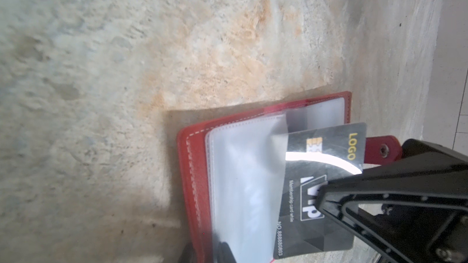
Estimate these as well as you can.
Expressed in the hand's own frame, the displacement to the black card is 75 millimeters right, 29 millimeters up and 40 millimeters forward.
